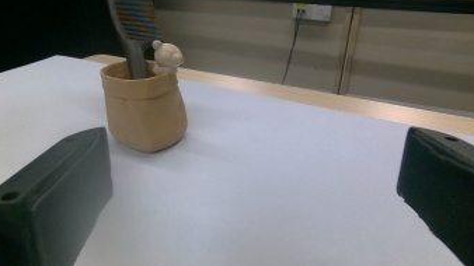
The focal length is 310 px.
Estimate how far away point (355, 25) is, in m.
1.318
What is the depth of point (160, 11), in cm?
177.2
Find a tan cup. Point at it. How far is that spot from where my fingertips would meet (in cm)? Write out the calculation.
Where the fingertips would meet: pixel (250, 140), depth ≈ 11.2 cm
Tan cup: pixel (147, 121), depth ≈ 29.5 cm
Ahead = object depth − fingertip depth = 29.5 − 11.2 = 18.3 cm
Right of the fingertips ≈ -8.5 cm
Down from the fingertips ≈ -0.5 cm
Straight-line distance = √(ahead² + right² + down²) = √(18.3² + (-8.5)² + (-0.5)²) = 20.2 cm
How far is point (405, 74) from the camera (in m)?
1.302
